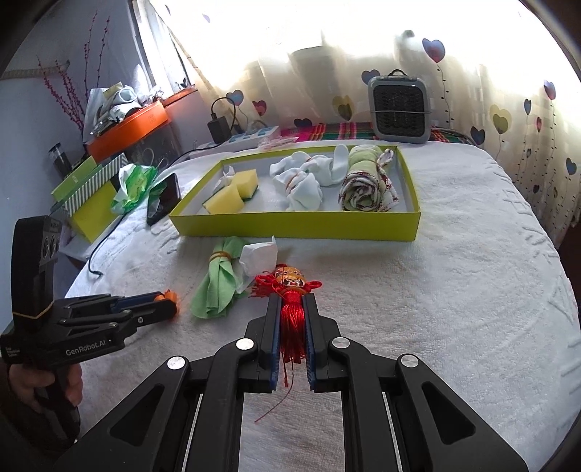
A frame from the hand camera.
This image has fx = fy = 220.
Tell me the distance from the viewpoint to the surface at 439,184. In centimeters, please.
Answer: 22.9 cm.
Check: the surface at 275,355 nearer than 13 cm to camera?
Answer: Yes.
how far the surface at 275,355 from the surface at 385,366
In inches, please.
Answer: 1.6 in.
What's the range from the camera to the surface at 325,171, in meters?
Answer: 0.243 m.
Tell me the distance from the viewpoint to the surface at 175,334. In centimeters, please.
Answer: 17.3 cm.
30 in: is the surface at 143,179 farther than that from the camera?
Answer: No.
